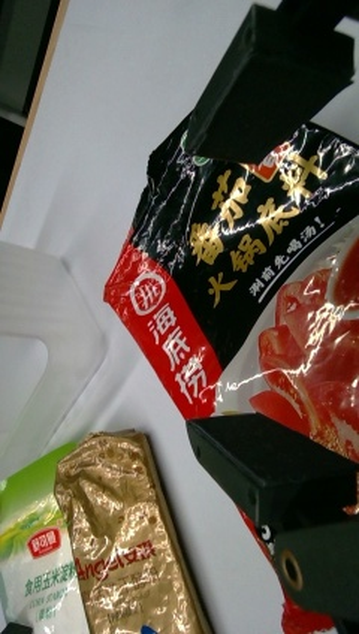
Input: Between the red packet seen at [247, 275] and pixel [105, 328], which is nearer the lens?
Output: The red packet seen at [247, 275].
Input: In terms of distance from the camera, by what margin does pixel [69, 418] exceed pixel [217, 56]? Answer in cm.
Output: 10.8 cm.
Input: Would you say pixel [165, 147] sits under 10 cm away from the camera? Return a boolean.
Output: False
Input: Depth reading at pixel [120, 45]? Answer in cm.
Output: 26.4 cm.
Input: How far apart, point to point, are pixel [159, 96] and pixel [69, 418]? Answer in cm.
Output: 27.9 cm.
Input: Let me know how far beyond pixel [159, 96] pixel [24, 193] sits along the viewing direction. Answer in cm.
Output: 15.2 cm.
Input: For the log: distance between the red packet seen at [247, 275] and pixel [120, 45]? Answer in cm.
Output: 24.8 cm.
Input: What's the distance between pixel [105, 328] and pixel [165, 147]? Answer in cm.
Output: 14.6 cm.
